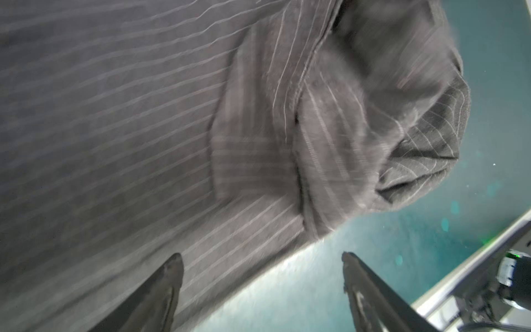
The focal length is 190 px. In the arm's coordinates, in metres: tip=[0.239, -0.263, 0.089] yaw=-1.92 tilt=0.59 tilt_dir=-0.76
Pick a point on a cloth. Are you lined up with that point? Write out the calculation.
Cloth: pixel (205, 128)
Spot straight below the gripper: (239, 228)
Gap right in the image ≈ -0.031 m
Gap up in the image ≈ 0.082 m
Image right, in the arm's axes = (cos(yaw), sin(yaw)) = (cos(-1.92), sin(-1.92)) = (-0.342, -0.940)
Image up, in the arm's axes = (-sin(yaw), cos(yaw)) = (0.940, -0.342)
Move = gap right × image right + gap up × image up = -0.031 × (-0.342, -0.940) + 0.082 × (0.940, -0.342) = (0.088, 0.001) m
Target = tip + move = (0.239, -0.263) + (0.088, 0.001) = (0.327, -0.262) m
Length of the move = √(0.088² + 0.001²) = 0.088 m
Lined up (within 0.02 m)? 0.088 ≥ 0.02, so no
